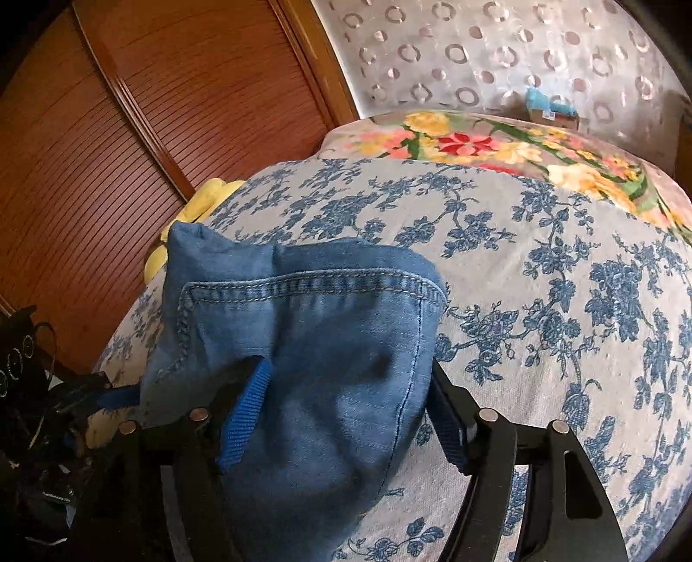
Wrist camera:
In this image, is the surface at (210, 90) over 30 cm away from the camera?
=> yes
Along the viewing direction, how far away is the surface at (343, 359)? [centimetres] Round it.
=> Somewhere near 10 cm.
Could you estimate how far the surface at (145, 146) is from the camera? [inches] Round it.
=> About 19 in from the camera.
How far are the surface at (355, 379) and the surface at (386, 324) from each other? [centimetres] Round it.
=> Somewhere around 2 cm.
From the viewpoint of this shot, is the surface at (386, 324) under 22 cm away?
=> yes
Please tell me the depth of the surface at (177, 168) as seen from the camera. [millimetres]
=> 590 mm or so.
